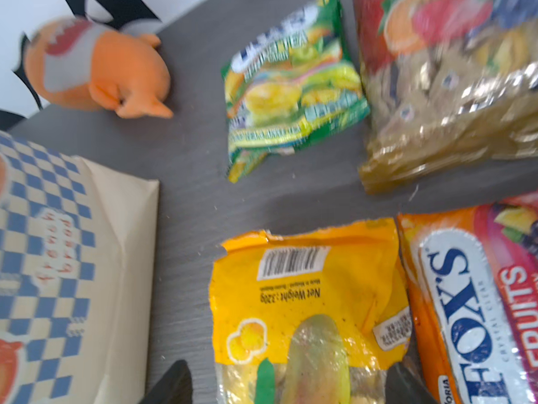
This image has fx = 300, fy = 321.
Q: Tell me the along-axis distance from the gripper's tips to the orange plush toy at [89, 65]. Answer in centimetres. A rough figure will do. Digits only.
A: 30
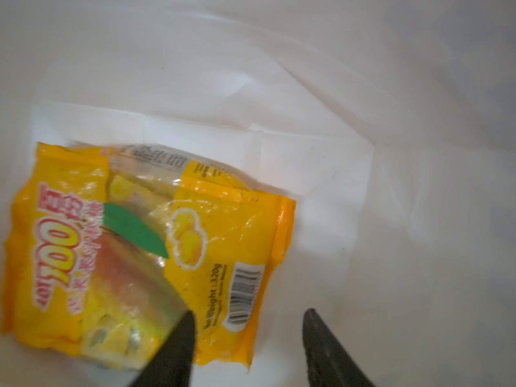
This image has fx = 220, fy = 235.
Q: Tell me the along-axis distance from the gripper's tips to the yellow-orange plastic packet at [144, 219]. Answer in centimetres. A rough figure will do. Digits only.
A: 6
